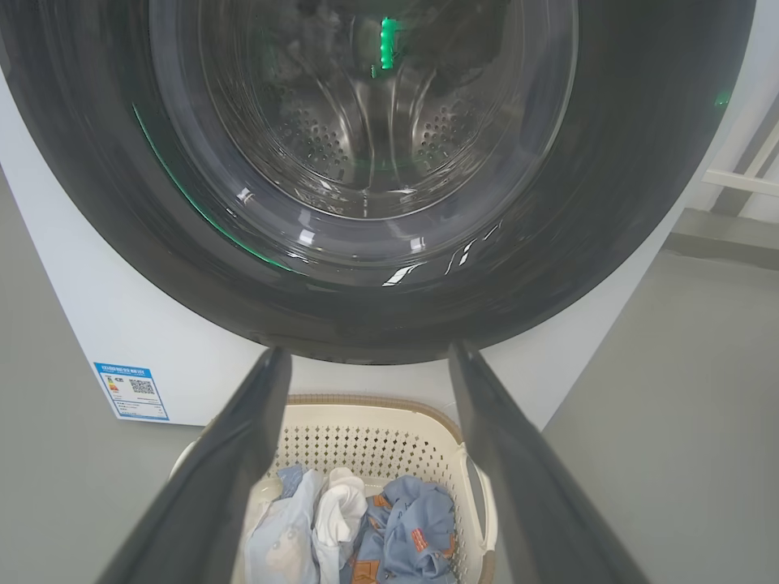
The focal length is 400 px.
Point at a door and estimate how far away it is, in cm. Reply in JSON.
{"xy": [634, 162], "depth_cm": 26.6}
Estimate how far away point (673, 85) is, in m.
0.235
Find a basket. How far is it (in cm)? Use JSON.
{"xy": [364, 405], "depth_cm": 46.1}
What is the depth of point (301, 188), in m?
0.364
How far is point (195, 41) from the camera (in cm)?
27.7
